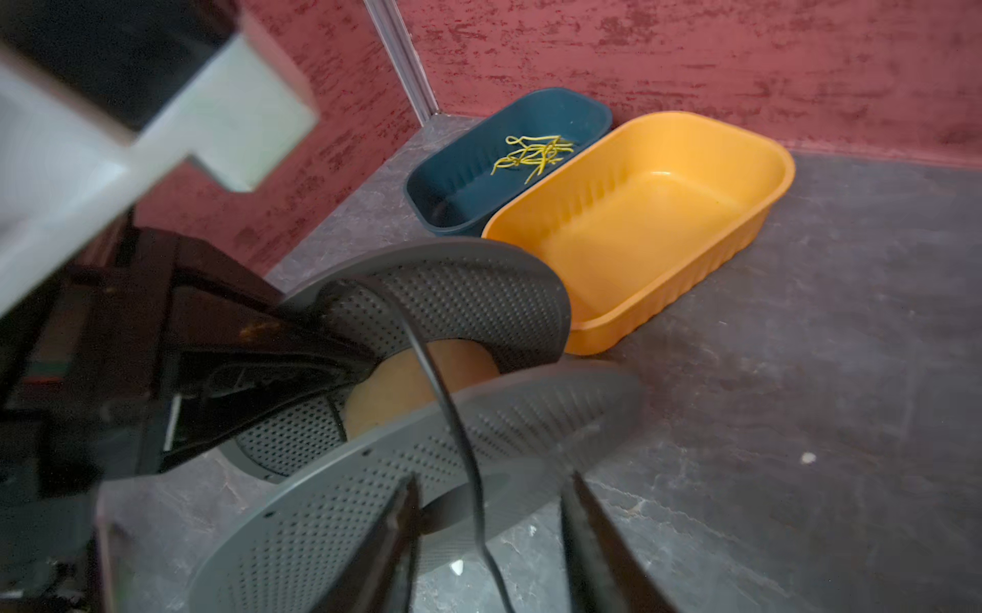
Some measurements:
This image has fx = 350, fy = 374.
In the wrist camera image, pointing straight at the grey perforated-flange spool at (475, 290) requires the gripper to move up.
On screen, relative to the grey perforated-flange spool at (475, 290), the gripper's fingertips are lower.
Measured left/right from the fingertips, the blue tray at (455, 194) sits 3.7cm left.
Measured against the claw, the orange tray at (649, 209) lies right.
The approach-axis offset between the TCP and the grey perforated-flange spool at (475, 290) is 8.8cm.
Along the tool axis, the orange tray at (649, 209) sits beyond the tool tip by 30.4cm.
